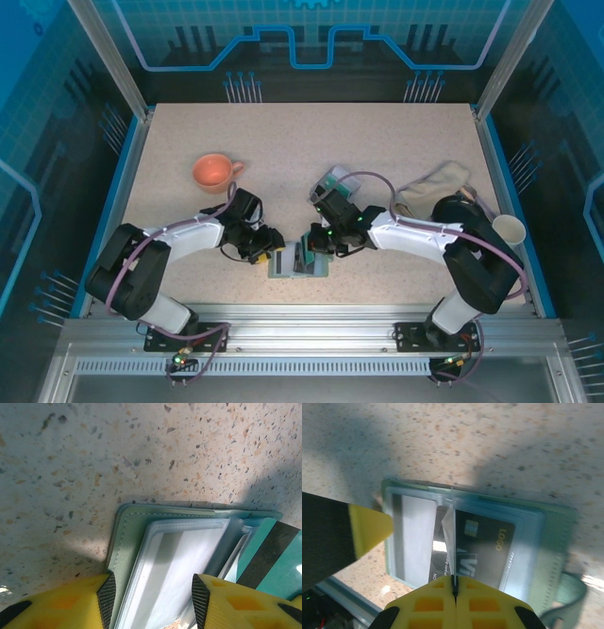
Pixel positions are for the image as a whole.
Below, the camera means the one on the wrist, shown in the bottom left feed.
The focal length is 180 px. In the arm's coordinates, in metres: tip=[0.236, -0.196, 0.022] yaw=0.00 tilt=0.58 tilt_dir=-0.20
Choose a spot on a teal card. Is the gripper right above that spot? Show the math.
Teal card: at (283, 567)
Spot straight below the gripper: (147, 575)
Gap right in the image ≈ 0.078 m
Gap up in the image ≈ -0.010 m (as if seen from straight overhead; perspective puts the point's pixel above the landing spot)
Image right, in the arm's axes = (cos(yaw), sin(yaw)) = (cos(0.00), sin(0.00)) = (1.000, 0.000)
Image up, in the arm's axes = (-sin(yaw), cos(yaw)) = (0.000, 1.000)
Move = gap right × image right + gap up × image up = 0.078 × (1.000, 0.000) + (-0.010) × (0.000, 1.000) = (0.078, -0.010) m
New position = tip + move = (0.236, -0.196) + (0.078, -0.010) = (0.314, -0.206) m
Length of the move = √(0.078² + (-0.010)²) = 0.079 m
Lined up (within 0.02 m)? 0.079 ≥ 0.02, so no
